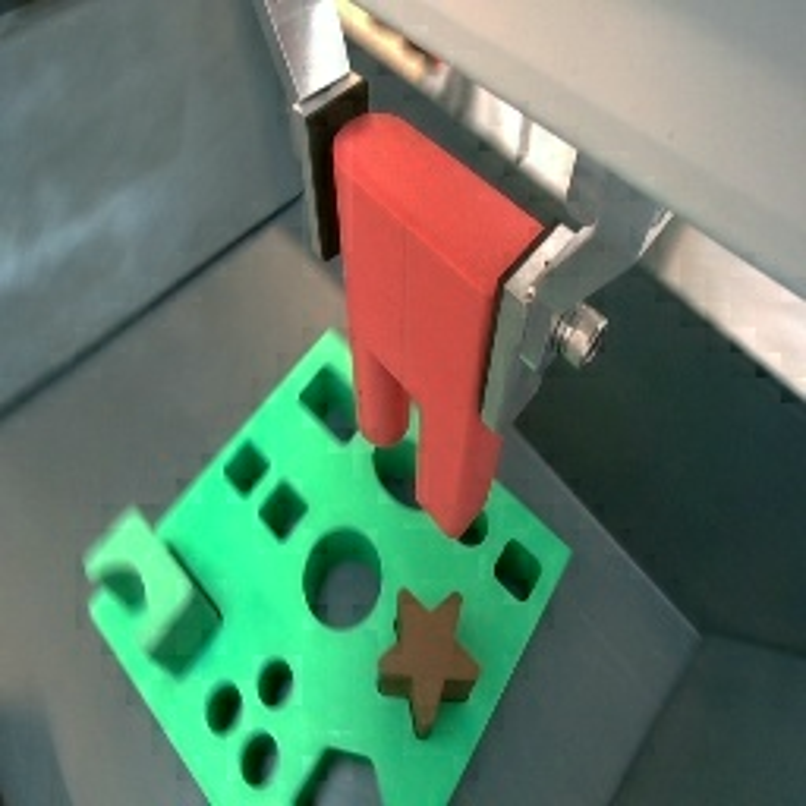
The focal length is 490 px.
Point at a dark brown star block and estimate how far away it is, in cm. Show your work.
Pixel: (426, 665)
Edge pixels: (382, 662), (477, 668)
Span in pixels = √((477 - 382)² + (668 - 662)²) = 95 px
Real span ≈ 4.9 cm
Depth = focal length × real span / span in pixels = 490 × 4.9 / 95 = 25.3 cm
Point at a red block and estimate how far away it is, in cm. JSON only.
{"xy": [429, 244], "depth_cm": 12.0}
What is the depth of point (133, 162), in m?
0.476
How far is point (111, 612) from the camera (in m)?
0.317
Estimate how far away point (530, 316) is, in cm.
10.8
